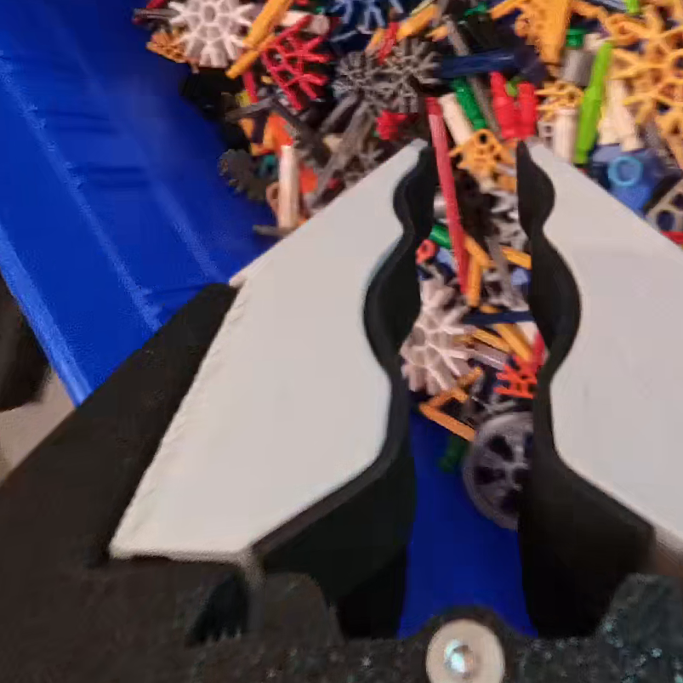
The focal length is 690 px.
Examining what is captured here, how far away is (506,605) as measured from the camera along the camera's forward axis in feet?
0.687

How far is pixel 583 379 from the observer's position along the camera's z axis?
78 mm

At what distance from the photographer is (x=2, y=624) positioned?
2.73 inches

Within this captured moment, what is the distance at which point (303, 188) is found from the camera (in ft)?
0.787

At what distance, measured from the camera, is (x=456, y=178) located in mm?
209

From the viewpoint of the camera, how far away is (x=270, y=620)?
65mm
